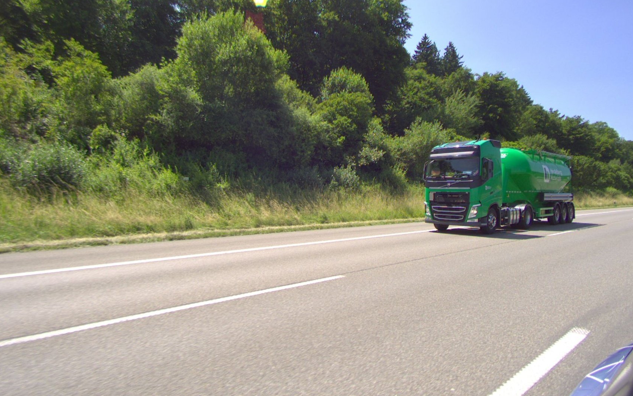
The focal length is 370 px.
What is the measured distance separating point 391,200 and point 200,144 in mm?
13548

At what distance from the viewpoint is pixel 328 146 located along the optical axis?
2884 centimetres

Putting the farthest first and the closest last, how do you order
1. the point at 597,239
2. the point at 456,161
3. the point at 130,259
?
the point at 456,161, the point at 597,239, the point at 130,259

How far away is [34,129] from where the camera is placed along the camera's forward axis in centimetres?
1704

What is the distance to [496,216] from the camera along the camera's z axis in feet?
49.6

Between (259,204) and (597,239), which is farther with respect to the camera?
(259,204)

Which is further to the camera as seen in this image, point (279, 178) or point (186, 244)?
point (279, 178)

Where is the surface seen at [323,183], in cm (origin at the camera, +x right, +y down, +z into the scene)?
(48, -95, 2524)

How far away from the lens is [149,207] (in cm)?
1546

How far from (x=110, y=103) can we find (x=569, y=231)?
77.8 ft

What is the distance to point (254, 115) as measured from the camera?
2301 cm

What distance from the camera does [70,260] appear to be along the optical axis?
808 centimetres

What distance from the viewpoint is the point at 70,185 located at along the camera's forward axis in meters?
14.5

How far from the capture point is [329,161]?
2774 cm

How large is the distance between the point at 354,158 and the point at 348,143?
4.13 ft

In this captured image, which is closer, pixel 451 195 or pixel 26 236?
pixel 26 236

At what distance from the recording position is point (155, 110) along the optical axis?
67.5 ft

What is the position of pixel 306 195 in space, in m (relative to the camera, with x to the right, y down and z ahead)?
(-0.63, -0.15, 22.45)

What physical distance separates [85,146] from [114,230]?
7689 millimetres

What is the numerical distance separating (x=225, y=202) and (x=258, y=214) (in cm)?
212

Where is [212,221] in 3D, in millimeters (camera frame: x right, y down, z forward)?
(-4453, 968, 15704)

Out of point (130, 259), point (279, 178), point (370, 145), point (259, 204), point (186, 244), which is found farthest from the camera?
point (370, 145)

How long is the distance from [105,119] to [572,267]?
2209cm
